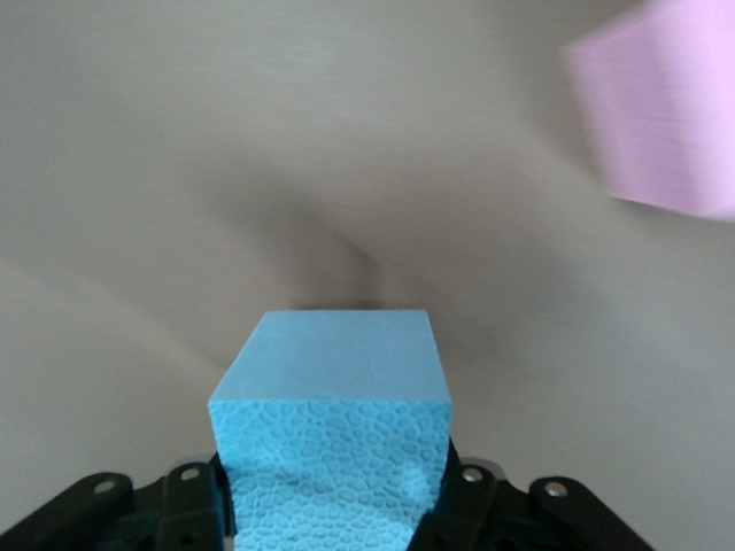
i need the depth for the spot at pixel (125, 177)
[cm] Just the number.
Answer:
18.4
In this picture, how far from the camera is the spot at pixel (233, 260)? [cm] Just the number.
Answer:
19.2
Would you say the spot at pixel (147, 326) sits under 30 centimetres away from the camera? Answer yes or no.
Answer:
yes
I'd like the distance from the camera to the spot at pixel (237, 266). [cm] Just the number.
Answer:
19.3
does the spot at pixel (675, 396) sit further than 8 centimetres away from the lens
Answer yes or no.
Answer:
yes
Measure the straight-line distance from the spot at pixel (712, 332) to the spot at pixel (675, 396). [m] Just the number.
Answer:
0.034
